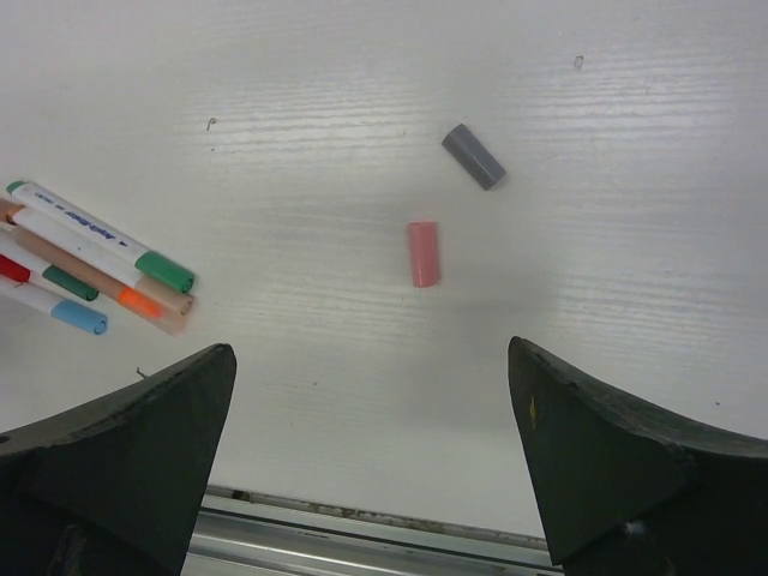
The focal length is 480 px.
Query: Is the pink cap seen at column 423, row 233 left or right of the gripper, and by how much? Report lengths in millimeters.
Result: right 23 millimeters
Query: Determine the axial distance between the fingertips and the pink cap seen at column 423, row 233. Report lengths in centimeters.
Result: roughly 8.5 centimeters
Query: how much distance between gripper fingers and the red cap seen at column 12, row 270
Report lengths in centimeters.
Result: roughly 26.6 centimeters
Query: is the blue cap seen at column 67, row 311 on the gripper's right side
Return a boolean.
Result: false
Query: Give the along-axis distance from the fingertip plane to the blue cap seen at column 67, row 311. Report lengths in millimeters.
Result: roughly 94 millimeters
